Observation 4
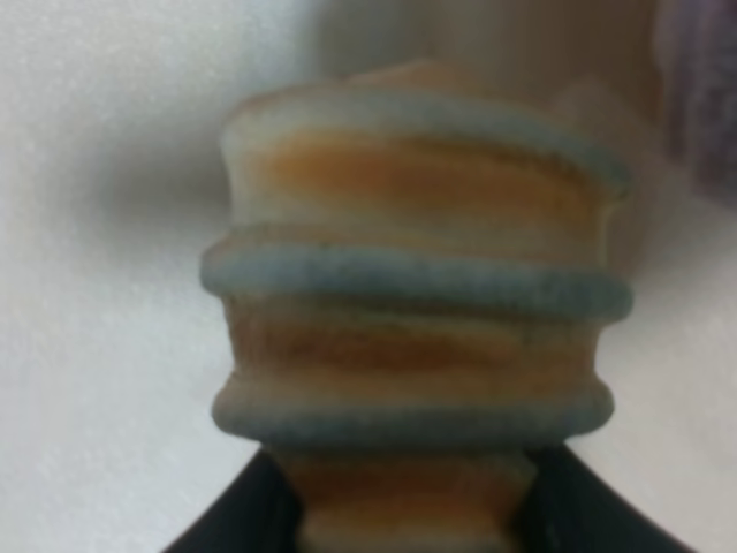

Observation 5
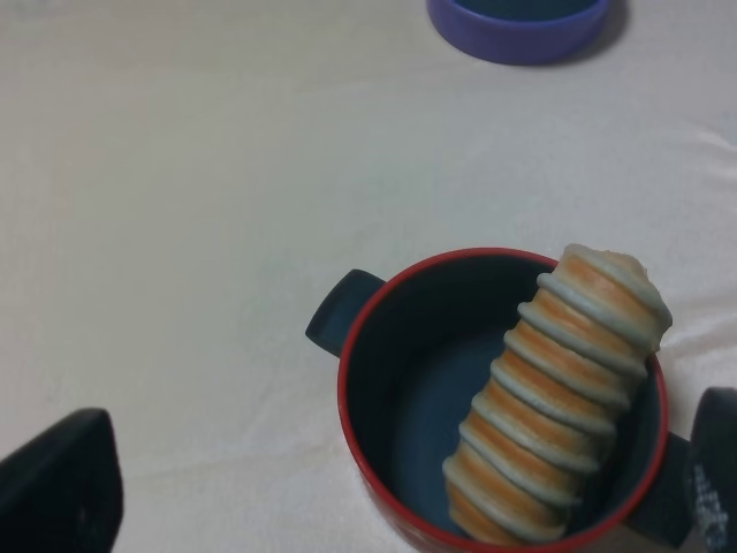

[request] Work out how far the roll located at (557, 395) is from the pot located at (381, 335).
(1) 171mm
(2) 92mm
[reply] 2
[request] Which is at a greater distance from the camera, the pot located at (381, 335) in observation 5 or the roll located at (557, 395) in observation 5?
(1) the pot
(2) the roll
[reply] 1
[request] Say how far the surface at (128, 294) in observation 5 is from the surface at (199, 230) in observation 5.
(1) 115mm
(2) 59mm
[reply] 2
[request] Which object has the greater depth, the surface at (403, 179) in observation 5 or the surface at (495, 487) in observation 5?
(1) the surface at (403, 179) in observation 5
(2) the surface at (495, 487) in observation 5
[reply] 1
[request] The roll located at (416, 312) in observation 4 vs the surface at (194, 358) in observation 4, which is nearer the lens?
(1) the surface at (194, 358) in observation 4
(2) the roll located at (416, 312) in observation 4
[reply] 2
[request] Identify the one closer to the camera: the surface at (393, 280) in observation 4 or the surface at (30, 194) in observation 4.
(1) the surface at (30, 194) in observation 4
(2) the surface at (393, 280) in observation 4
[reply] 2
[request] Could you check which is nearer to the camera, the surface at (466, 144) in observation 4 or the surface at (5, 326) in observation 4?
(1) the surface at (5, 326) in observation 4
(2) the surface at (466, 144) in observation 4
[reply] 2
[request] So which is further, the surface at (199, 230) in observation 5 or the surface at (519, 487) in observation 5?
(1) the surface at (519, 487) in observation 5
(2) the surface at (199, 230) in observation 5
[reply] 2
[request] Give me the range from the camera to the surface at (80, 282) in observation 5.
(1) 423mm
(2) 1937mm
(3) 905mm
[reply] 1
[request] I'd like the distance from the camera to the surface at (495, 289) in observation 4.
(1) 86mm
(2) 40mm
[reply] 1
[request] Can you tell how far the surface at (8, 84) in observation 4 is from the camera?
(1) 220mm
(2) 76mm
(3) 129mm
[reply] 3
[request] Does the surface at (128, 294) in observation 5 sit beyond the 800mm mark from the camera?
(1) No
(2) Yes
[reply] 1
